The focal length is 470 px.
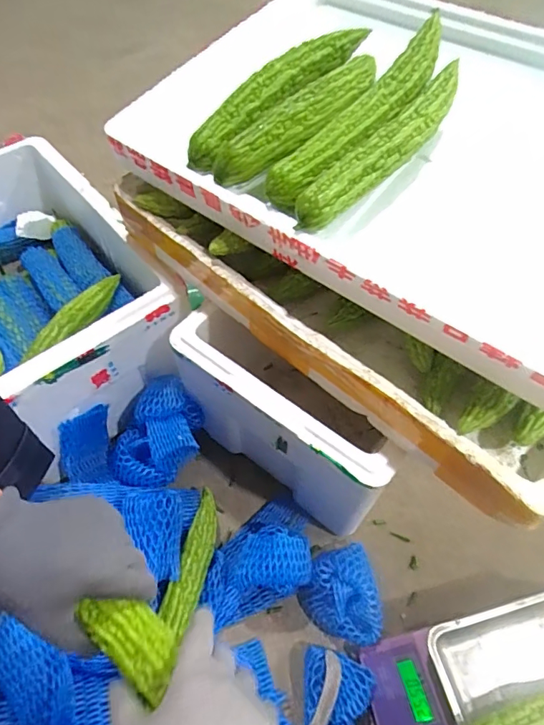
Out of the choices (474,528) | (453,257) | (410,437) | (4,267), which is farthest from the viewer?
(4,267)

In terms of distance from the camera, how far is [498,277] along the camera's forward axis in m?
0.60

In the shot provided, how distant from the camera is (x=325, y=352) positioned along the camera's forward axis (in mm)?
452

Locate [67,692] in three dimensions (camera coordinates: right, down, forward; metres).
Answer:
(-0.207, 0.334, 0.474)

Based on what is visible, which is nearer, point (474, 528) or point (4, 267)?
point (474, 528)

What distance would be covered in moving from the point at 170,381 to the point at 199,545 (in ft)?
0.70

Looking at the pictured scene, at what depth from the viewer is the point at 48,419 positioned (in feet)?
1.86

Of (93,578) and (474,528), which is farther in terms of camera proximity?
(474,528)

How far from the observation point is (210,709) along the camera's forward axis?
28.3cm

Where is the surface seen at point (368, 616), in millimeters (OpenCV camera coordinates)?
(112, 295, 542)

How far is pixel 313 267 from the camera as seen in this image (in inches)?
17.91

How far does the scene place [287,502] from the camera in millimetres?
658

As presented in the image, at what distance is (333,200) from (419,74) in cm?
21.6

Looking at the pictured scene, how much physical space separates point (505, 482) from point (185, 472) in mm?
456

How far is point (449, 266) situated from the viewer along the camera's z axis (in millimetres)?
570

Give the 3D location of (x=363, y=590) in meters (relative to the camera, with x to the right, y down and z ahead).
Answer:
(0.106, 0.267, 0.546)

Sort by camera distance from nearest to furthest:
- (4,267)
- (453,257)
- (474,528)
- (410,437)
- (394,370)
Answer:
(410,437) < (394,370) < (453,257) < (474,528) < (4,267)

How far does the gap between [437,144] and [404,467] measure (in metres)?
0.43

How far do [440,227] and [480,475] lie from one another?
0.30 metres

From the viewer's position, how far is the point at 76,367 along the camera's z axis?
54.7cm

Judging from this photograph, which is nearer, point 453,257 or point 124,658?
point 124,658

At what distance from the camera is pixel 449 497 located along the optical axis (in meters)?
0.67

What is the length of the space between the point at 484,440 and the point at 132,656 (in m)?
0.35
